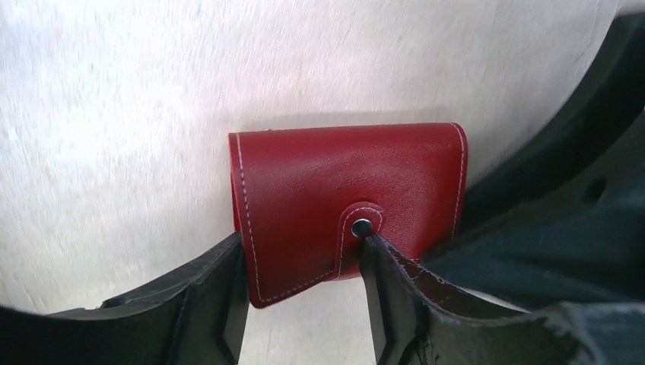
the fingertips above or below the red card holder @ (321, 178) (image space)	below
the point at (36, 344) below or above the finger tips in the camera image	below
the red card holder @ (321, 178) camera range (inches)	5
